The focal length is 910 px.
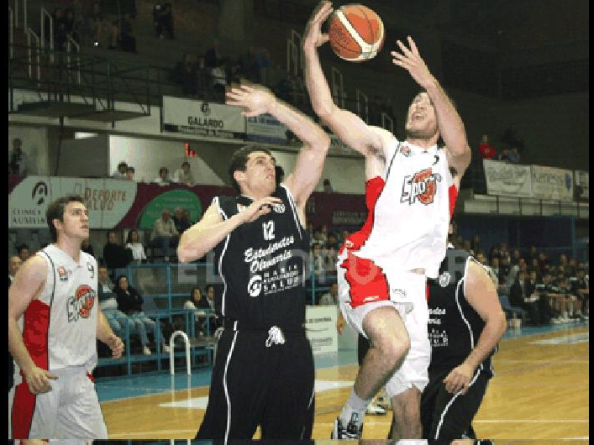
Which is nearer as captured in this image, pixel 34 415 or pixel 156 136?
pixel 34 415

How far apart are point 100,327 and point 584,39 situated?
2500 cm

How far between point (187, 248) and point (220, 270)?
37cm

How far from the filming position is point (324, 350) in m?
13.8

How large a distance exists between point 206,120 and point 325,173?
373 centimetres

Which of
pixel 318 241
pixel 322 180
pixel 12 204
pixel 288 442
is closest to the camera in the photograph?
pixel 288 442

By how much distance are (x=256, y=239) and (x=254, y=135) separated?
43.1 ft

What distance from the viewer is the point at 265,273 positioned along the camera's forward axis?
194 inches

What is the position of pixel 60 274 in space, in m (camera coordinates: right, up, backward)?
(-1.40, -0.31, -5.41)

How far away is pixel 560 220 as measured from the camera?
2370 centimetres

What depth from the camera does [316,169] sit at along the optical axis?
521 cm

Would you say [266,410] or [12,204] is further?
[12,204]

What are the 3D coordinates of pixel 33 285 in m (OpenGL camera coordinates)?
(-1.52, -0.36, -5.29)

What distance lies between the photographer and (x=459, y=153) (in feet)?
18.8

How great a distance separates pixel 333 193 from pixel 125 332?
628cm

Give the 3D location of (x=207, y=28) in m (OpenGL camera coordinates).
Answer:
(-2.18, 4.70, -22.23)

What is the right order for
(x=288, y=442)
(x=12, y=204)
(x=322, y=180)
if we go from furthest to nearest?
(x=322, y=180) → (x=12, y=204) → (x=288, y=442)

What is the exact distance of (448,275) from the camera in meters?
5.29

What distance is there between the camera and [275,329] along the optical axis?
15.7ft

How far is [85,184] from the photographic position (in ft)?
42.0

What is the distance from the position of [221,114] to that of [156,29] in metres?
3.55

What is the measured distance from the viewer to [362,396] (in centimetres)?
508
